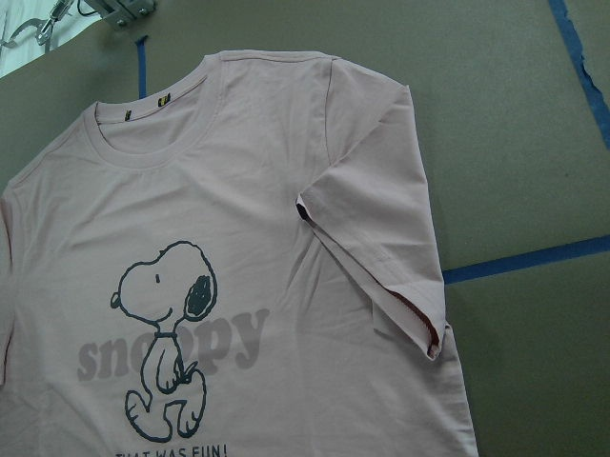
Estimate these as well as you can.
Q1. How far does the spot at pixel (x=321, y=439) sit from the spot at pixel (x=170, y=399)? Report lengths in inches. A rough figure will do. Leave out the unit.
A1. 6

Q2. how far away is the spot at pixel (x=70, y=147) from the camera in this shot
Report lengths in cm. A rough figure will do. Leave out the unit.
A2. 52

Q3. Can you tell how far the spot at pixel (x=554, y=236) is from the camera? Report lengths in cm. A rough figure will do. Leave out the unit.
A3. 30

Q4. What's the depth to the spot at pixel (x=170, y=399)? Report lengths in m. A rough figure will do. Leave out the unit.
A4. 0.38

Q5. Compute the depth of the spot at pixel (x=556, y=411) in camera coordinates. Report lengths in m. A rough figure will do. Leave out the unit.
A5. 0.27

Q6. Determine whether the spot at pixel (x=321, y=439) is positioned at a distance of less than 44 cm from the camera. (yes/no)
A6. yes

